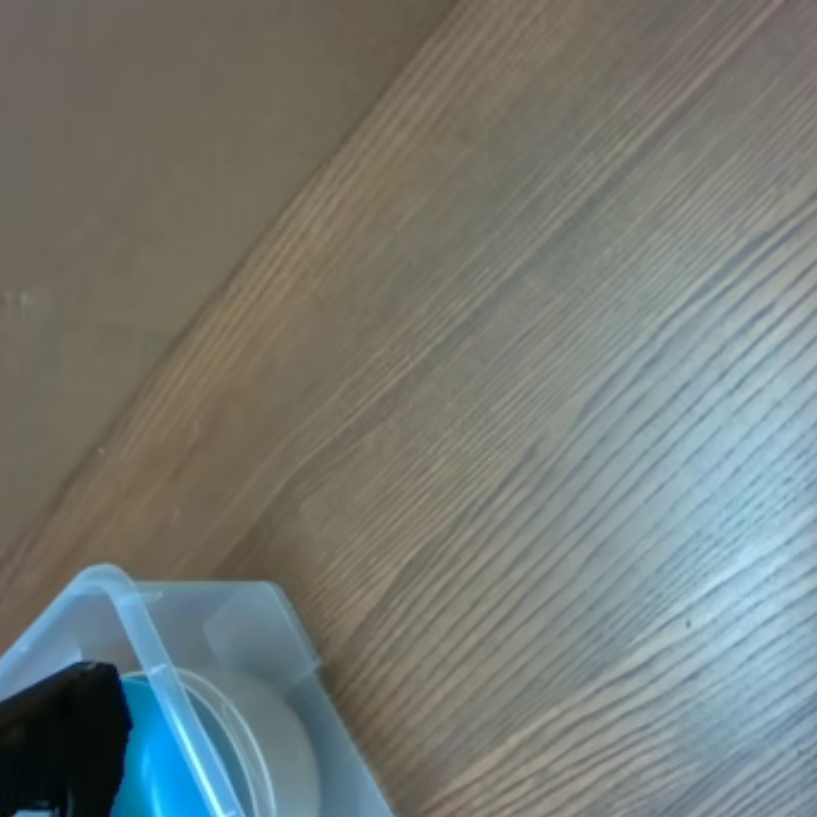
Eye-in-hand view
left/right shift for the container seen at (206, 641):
left: 0.17 m
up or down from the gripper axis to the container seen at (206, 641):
down
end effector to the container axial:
0.30 m
